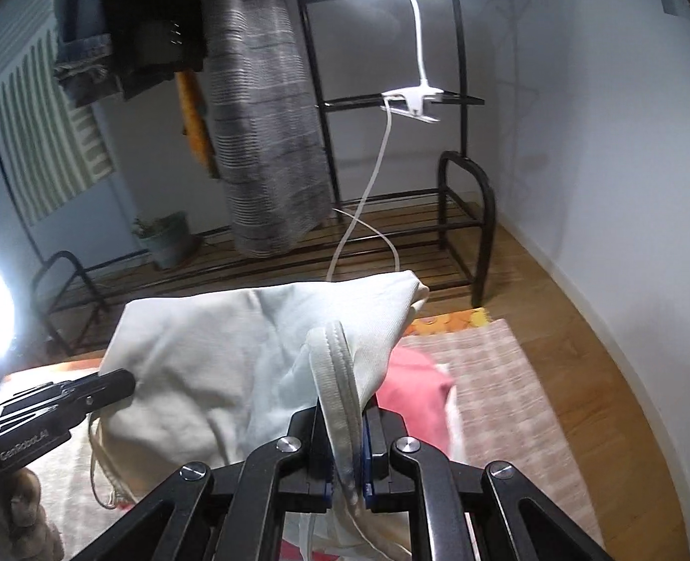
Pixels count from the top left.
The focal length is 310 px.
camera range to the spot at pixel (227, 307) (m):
0.203
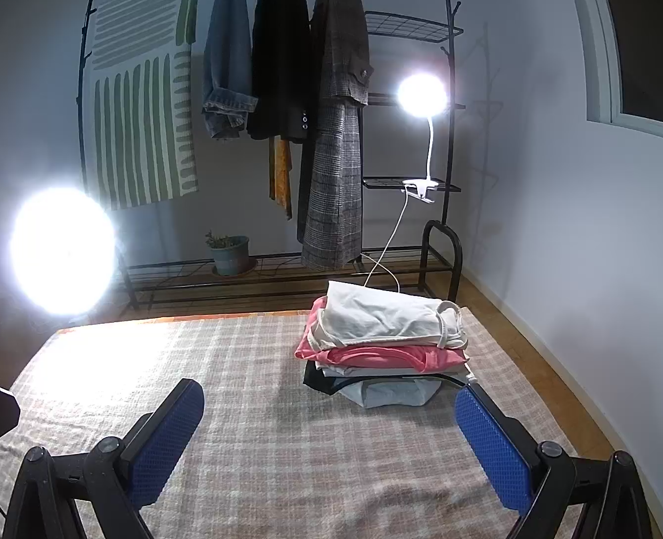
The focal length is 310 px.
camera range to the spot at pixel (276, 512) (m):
0.272
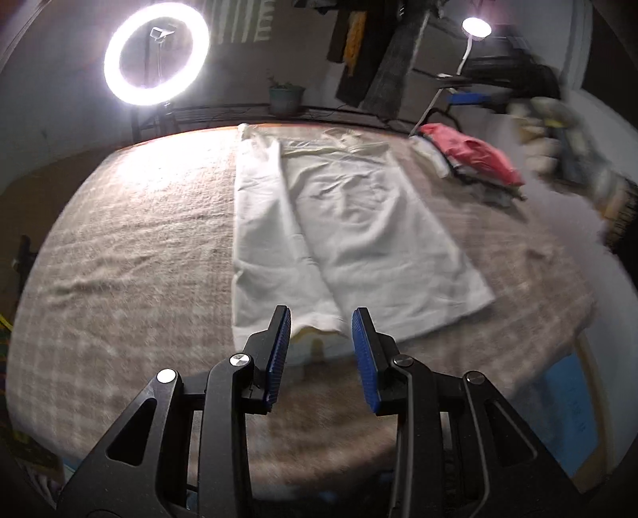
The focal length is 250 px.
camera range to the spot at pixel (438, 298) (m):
0.242
